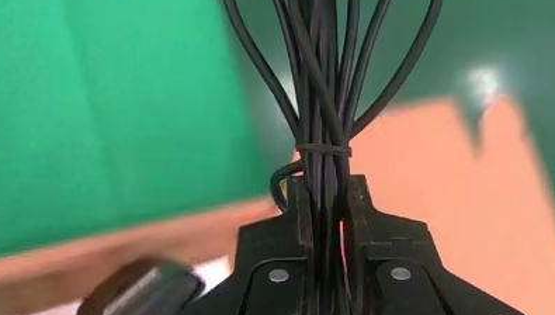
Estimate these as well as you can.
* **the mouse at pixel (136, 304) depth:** 310 mm
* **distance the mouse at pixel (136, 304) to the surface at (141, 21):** 204 mm
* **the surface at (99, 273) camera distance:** 327 mm
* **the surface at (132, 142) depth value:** 392 mm
